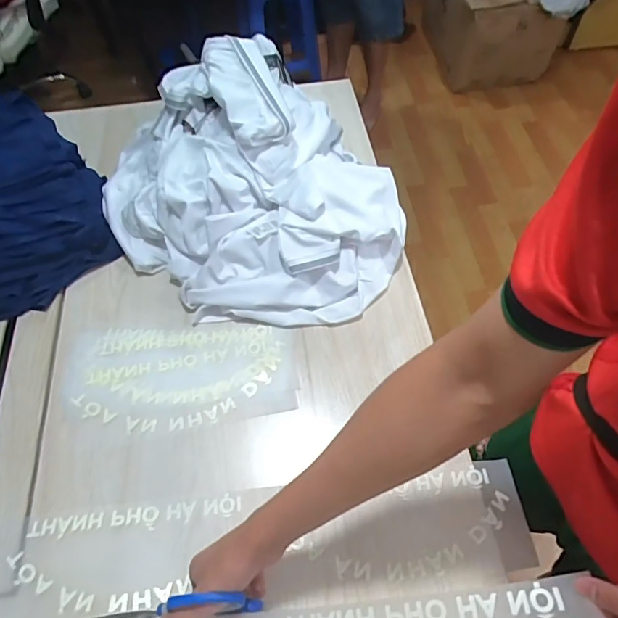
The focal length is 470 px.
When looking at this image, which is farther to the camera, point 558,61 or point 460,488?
point 558,61

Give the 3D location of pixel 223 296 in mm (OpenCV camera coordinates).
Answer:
(-121, -18, 661)

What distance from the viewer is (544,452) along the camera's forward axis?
56.6cm

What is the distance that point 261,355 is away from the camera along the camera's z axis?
2.120 feet

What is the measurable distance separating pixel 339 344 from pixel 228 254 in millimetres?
202

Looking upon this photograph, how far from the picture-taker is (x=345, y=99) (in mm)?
1037

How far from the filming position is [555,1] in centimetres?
203.6

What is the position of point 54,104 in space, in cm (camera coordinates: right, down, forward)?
(-122.3, -98.3, 226.2)

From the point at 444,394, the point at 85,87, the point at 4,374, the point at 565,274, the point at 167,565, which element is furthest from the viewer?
the point at 85,87

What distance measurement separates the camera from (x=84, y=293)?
71.3cm

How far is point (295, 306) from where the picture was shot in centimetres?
66.7

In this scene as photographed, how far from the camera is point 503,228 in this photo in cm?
178.5

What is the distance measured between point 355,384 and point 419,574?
8.97 inches

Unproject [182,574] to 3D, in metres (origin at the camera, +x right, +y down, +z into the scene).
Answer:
(-0.136, 0.286, 0.507)

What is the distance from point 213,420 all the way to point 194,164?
1.203 ft

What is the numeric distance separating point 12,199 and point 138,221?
18.9 cm

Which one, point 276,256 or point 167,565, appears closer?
point 167,565

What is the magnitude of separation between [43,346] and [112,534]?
0.285 meters

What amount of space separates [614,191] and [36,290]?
72.1 centimetres

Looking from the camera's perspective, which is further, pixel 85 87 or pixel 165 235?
pixel 85 87

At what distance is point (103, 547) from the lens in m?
0.525

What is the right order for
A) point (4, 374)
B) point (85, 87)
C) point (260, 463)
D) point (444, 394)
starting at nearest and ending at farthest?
point (444, 394) → point (260, 463) → point (4, 374) → point (85, 87)

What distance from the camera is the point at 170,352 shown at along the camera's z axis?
0.649 meters
